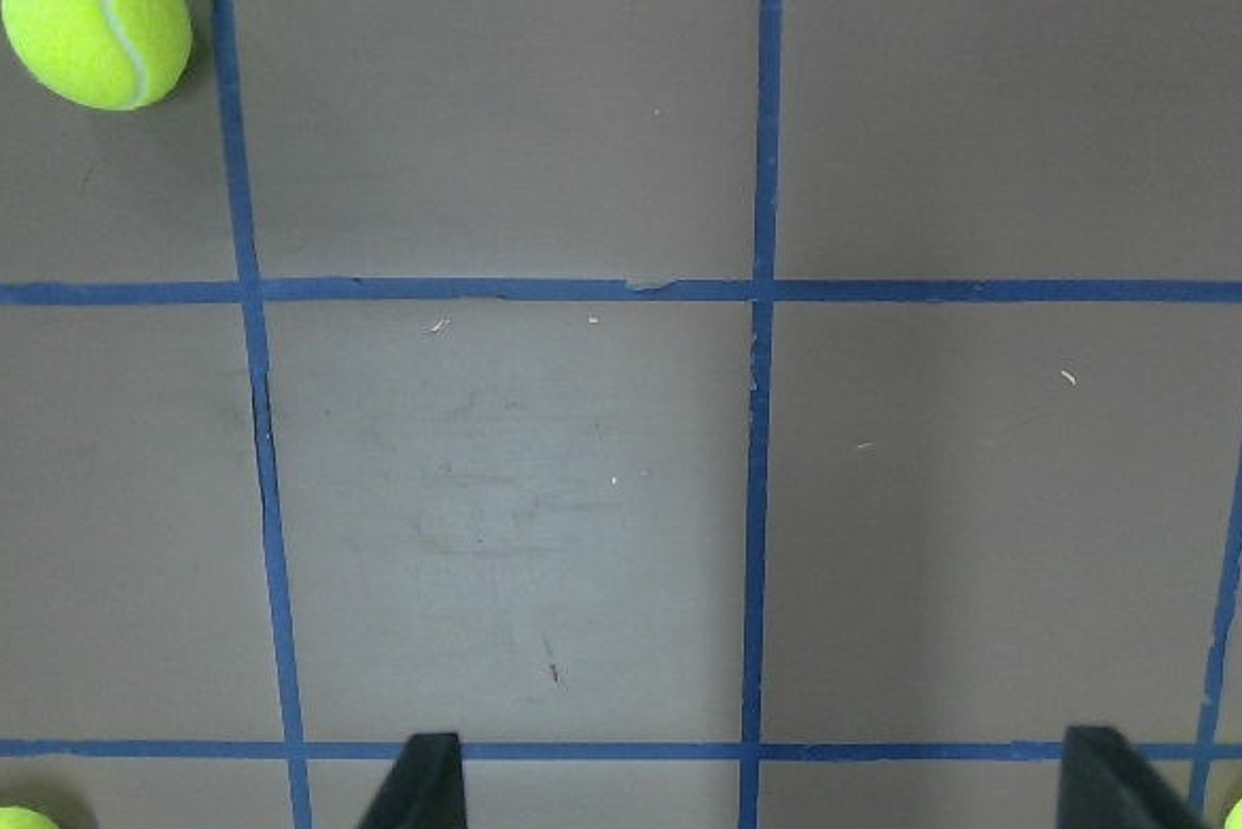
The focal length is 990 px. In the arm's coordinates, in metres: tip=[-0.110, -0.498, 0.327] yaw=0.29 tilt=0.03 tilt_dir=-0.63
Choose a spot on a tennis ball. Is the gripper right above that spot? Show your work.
Tennis ball: pixel (113, 54)
Where the gripper would land: (715, 428)
Gap right in the picture ≈ -0.235 m
Gap up in the picture ≈ 0.163 m
Picture right, in the arm's axes = (cos(yaw), sin(yaw)) = (cos(0.29), sin(0.29)) = (0.958, 0.286)
Picture up, in the arm's axes = (-sin(yaw), cos(yaw)) = (-0.286, 0.958)
Move = gap right × picture right + gap up × picture up = -0.235 × (0.958, 0.286) + 0.163 × (-0.286, 0.958) = (-0.272, 0.089) m
Goal = tip + move = (-0.110, -0.498) + (-0.272, 0.089) = (-0.382, -0.409) m
Length of the move = √((-0.272)² + 0.089²) = 0.286 m
Lined up (within 0.02 m)? 0.286 ≥ 0.02, so no
